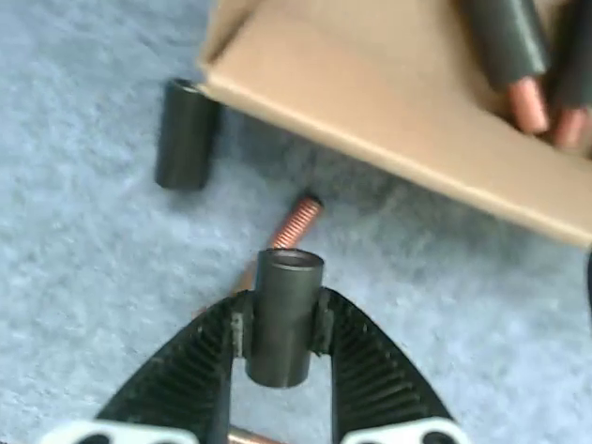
How much distance separates the camera from the cardboard box @ <401, 129>, in inches? -> Approximately 4.1 inches.
Between the copper bolt @ <294, 225> and the black sleeve @ <282, 315>, which is further from where the shot was taken? -> I'd go with the copper bolt.
How far does the spot at pixel <253, 320> sit from the black sleeve @ <282, 315>, in inches? -> About 0.4 inches apart.
am i right that the spot at pixel <64, 300> is further from camera than the spot at pixel <413, 399> -> Yep.
Q: distance between the cardboard box @ <401, 129> and the spot at pixel <450, 283>, in inches? -> 3.5 inches or so.
Need the closer of the spot at pixel <5, 234> and the spot at pixel <253, 320> to the camera. -> I'd say the spot at pixel <253, 320>.
